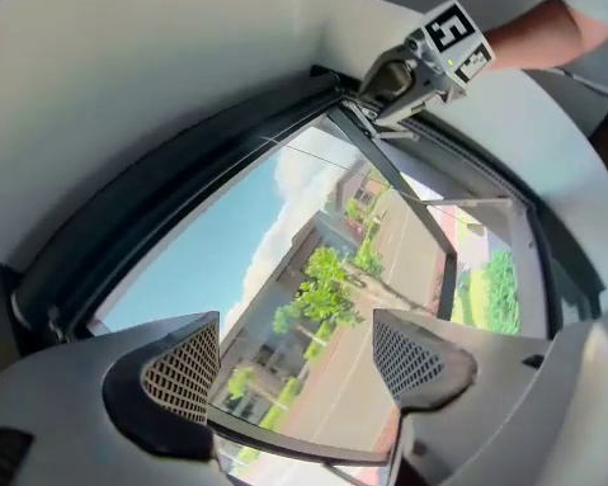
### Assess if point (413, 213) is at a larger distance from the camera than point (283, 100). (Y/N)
Y

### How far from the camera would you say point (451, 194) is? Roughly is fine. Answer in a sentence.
It's about 23 in away.

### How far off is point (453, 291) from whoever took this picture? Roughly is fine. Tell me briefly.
Approximately 24 in.

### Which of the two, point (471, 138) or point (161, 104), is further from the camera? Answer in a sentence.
My answer is point (471, 138).

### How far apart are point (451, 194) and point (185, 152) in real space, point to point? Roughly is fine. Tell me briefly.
About 31 in apart.

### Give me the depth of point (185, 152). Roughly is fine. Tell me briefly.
9 in, roughly.

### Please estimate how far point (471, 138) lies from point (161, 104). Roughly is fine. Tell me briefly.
approx 31 in

